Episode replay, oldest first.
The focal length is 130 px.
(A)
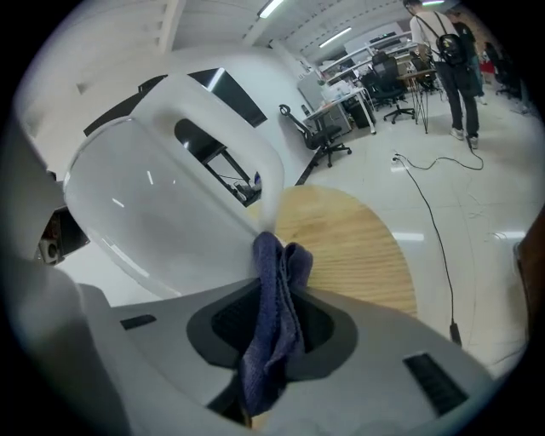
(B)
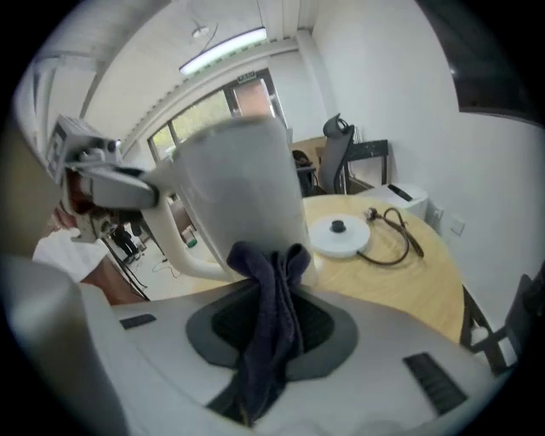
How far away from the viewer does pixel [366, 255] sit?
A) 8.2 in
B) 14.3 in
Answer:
A
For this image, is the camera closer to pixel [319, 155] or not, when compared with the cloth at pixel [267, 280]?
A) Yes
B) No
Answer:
B
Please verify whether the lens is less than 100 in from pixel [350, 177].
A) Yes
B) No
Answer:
A
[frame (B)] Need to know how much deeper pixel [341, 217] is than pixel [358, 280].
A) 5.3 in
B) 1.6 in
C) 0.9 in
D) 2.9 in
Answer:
A
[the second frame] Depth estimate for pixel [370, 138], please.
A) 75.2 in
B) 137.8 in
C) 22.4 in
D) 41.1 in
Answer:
D
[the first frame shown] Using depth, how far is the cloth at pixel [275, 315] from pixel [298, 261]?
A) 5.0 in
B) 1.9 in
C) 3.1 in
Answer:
B
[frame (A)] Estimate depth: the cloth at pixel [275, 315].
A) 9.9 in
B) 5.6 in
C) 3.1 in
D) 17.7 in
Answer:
C
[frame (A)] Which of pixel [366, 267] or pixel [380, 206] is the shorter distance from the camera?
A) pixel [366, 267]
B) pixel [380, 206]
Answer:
A
